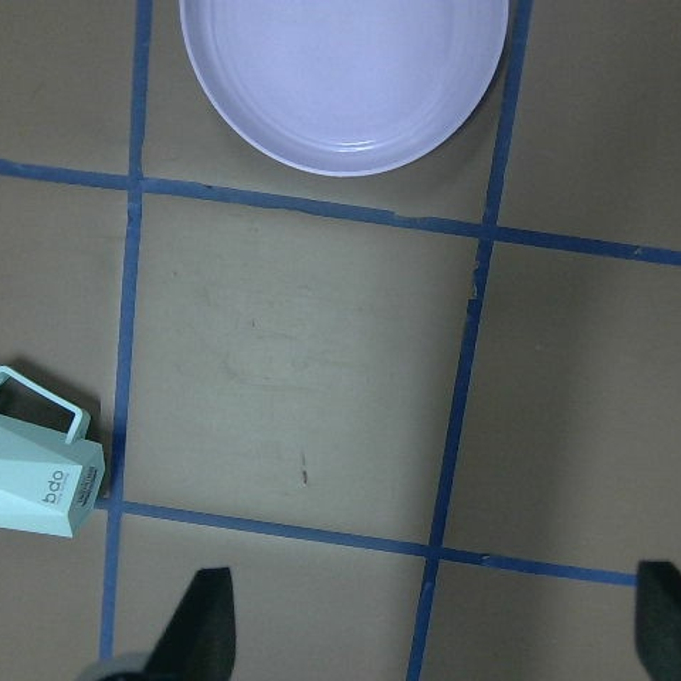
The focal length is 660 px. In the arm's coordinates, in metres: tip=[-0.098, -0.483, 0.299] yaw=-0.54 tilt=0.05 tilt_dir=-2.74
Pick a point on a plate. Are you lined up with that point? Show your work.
Plate: at (336, 85)
Spot straight below the gripper: (412, 359)
Offset right in the image ≈ -0.045 m
Offset up in the image ≈ 0.183 m
Image right, in the arm's axes = (cos(yaw), sin(yaw)) = (cos(-0.54), sin(-0.54)) = (0.858, -0.514)
Image up, in the arm's axes = (-sin(yaw), cos(yaw)) = (0.514, 0.858)
Move = offset right × image right + offset up × image up = -0.045 × (0.858, -0.514) + 0.183 × (0.514, 0.858) = (0.055, 0.180) m
Target = tip + move = (-0.098, -0.483) + (0.055, 0.180) = (-0.043, -0.303) m
Distance to move = √(0.055² + 0.180²) = 0.188 m
Lined up (within 0.02 m)? 0.188 ≥ 0.02, so no
